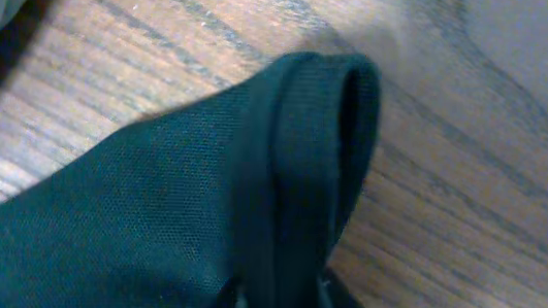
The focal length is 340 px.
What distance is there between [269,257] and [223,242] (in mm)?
14

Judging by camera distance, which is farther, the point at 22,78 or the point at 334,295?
the point at 22,78

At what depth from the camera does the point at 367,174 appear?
0.094 m

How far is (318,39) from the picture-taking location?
3.72 inches

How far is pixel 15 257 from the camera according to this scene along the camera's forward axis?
9.9 centimetres

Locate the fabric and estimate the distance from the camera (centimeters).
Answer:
(160,207), 9.6 centimeters

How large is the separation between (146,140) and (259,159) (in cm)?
3.3

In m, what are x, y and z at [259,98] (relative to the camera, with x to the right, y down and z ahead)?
(-0.004, -0.015, 0.091)

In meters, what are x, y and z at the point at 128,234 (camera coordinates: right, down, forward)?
(-0.042, 0.023, 0.097)

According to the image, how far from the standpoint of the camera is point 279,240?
9.0 cm

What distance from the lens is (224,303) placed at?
0.069m

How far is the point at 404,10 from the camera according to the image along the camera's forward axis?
9.2 centimetres

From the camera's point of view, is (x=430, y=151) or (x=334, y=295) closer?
(x=334, y=295)

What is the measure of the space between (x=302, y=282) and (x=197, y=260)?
30 millimetres

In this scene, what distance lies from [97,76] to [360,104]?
7.6 centimetres

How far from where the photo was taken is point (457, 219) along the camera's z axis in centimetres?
9.2

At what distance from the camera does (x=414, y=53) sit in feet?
0.303
